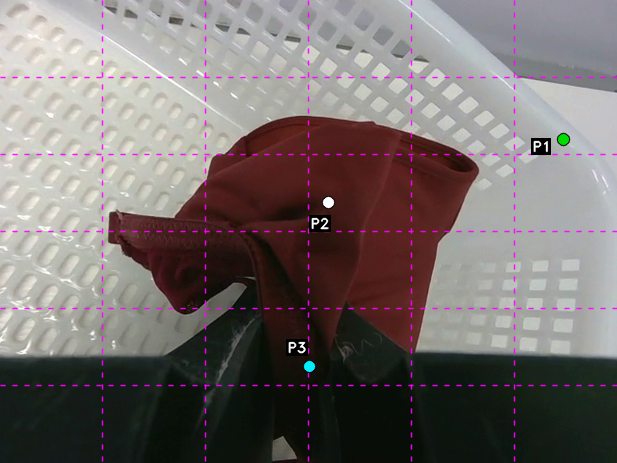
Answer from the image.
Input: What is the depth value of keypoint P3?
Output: approx. 96 millimeters
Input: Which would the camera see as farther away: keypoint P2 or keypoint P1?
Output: keypoint P1
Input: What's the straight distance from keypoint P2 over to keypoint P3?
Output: approx. 41 millimeters
